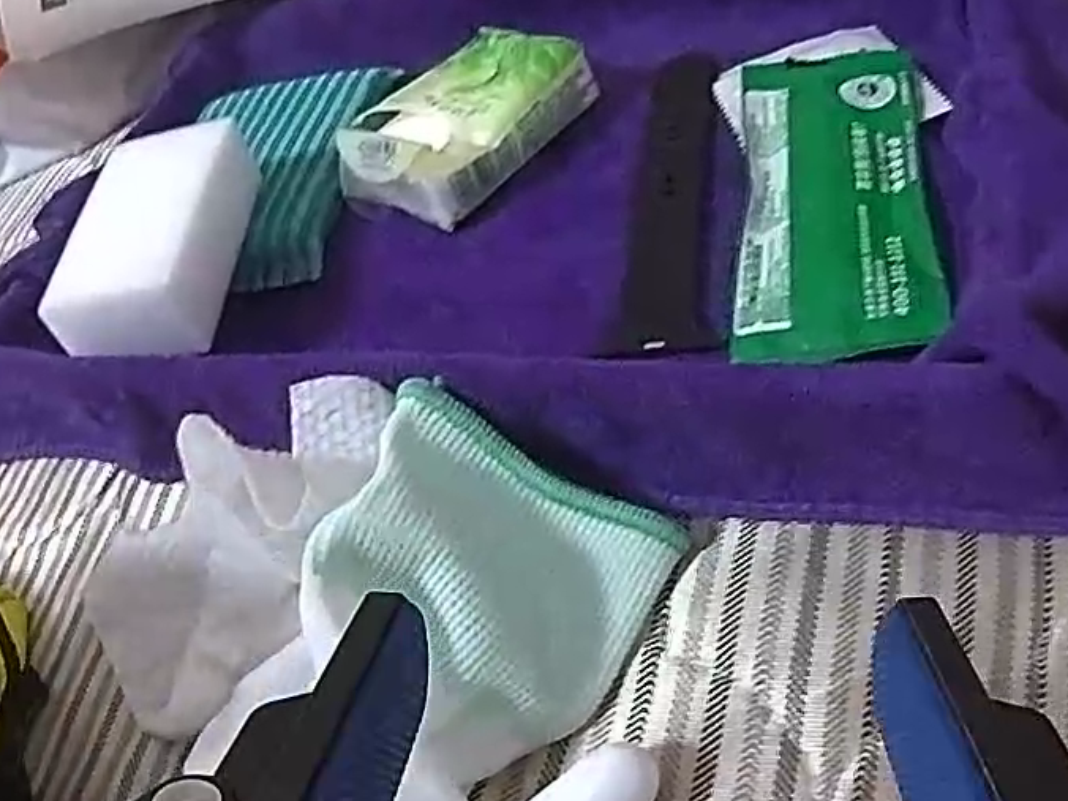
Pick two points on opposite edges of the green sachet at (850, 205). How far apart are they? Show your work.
Physical size ≈ 4.9 cm
Opposite edges: (746, 217), (925, 198)
Apparent size = sqrt((925 - 746)^2 + (217 - 198)^2) = 180 px
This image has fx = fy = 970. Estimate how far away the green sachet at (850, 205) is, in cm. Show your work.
Depth = focal length * physical size / apparent size = 970 * 4.9 / 180 = 26.4 cm
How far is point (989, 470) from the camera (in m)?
0.185
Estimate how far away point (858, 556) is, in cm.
20.0
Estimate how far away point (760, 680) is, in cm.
18.9
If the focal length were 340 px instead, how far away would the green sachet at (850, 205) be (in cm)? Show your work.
Depth = focal length * physical size / apparent size = 340 * 4.9 / 180 = 9.3 cm
